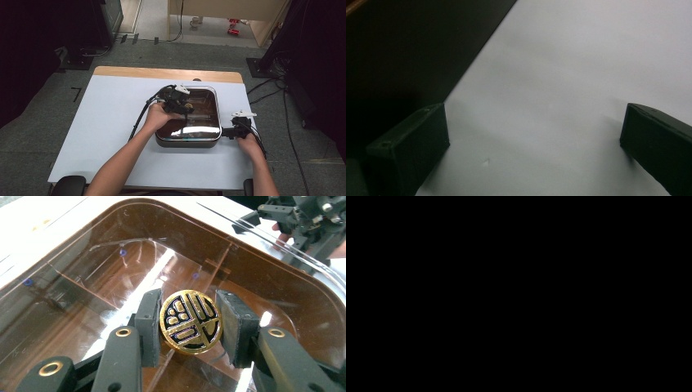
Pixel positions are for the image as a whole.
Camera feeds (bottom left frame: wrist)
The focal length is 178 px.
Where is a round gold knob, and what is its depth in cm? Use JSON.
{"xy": [190, 321], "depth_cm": 8.9}
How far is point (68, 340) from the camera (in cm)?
17.1
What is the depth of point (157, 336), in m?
0.084
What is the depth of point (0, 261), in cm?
21.9
